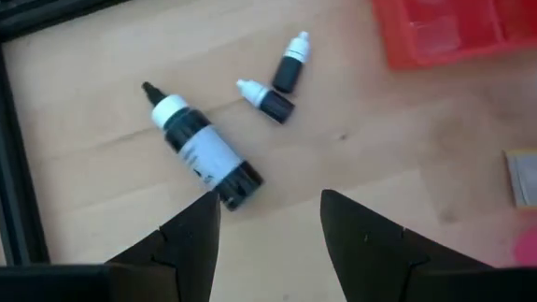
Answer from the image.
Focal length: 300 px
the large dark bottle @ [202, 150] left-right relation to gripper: Left
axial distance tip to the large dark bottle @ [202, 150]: 0.10 m
